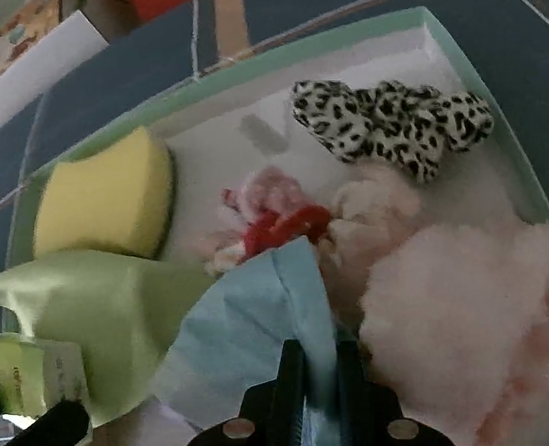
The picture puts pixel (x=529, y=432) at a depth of 12 centimeters.
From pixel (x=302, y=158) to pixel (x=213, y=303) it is 11 centimeters.
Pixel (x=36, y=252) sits 22 centimeters from the camera.
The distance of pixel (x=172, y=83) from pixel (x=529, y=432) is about 31 centimeters.
